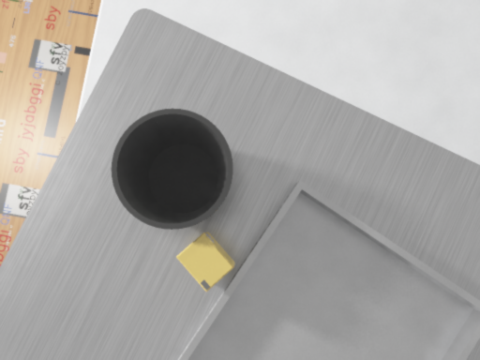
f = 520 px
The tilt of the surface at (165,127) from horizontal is 83°.
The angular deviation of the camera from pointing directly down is 6°.
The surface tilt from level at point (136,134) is 86°.
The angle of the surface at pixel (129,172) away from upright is 7°.
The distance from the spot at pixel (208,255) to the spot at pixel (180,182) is 71mm.
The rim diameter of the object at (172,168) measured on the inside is 64mm.
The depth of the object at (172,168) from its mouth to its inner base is 59mm.
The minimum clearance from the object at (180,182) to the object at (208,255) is 6mm.
